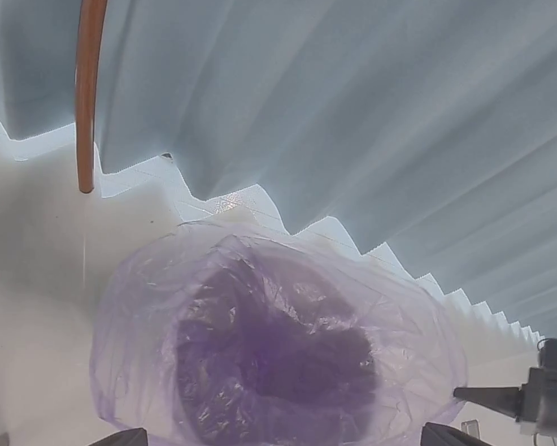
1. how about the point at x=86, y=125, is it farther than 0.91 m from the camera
Nope
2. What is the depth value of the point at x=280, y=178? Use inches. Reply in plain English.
The point at x=280, y=178 lies at roughly 24.6 in from the camera.
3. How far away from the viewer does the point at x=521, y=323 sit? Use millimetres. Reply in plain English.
The point at x=521, y=323 appears at a camera distance of 1123 mm.
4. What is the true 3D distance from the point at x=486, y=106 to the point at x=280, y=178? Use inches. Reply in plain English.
From the point at x=486, y=106 to the point at x=280, y=178 it is 16.9 in.
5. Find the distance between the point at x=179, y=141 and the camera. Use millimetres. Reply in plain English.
In this image, the depth of the point at x=179, y=141 is roughly 542 mm.
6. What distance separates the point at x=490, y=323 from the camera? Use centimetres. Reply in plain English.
The point at x=490, y=323 appears at a camera distance of 103.7 cm.
